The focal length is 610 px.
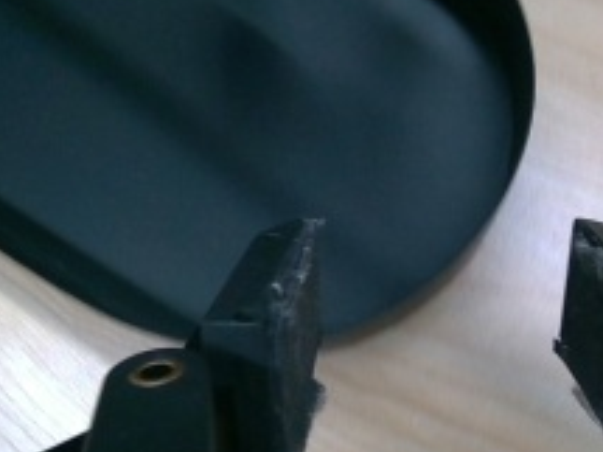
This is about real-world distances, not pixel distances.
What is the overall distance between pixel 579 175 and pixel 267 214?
9.8 cm

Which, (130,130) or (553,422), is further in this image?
(130,130)

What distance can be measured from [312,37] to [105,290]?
0.104 metres

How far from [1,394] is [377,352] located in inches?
4.33

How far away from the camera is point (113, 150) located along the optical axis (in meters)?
0.206

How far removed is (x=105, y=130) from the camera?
209 millimetres

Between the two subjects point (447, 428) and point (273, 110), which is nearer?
point (447, 428)

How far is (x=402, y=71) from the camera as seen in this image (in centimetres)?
19.7

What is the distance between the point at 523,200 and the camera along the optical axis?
7.13 inches

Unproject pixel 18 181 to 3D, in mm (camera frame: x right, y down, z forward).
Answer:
(-88, -14, 208)

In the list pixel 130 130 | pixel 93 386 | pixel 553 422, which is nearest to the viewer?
pixel 553 422

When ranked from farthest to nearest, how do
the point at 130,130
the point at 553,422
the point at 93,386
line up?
the point at 130,130, the point at 93,386, the point at 553,422

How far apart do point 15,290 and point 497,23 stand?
17.0 cm

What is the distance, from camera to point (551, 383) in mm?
163

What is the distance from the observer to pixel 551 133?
18.6 cm

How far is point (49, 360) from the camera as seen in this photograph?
0.623ft

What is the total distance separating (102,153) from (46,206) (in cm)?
2.4

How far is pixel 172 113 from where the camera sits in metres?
0.206

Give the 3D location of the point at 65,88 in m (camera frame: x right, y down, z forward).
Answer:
(-0.076, -0.045, 0.216)

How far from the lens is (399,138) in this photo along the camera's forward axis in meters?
0.191

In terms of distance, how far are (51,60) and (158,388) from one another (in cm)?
17.9

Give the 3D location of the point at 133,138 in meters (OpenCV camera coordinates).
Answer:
(-0.052, -0.028, 0.206)

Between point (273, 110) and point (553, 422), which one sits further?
point (273, 110)
